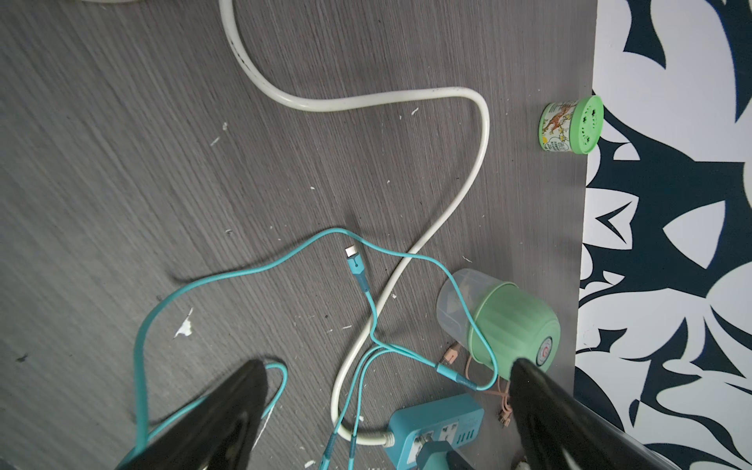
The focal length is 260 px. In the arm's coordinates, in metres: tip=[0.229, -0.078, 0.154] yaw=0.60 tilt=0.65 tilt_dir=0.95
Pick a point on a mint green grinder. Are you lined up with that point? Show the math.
Mint green grinder: pixel (515, 320)
Spot straight below the gripper: (283, 259)
Offset right in the picture ≈ 0.178 m
Offset up in the picture ≈ -0.070 m
Picture right, in the arm's axes = (cos(yaw), sin(yaw)) = (cos(0.60), sin(0.60)) = (0.825, 0.565)
Picture up, in the arm's axes = (-sin(yaw), cos(yaw)) = (-0.565, 0.825)
Move = offset right × picture right + offset up × picture up = 0.178 × (0.825, 0.565) + (-0.070) × (-0.565, 0.825) = (0.186, 0.043) m
Goal = tip + move = (0.229, -0.078) + (0.186, 0.043) = (0.415, -0.035) m
Length of the move = √(0.186² + 0.043²) = 0.191 m
Lined up (within 0.02 m)? 0.191 ≥ 0.02, so no
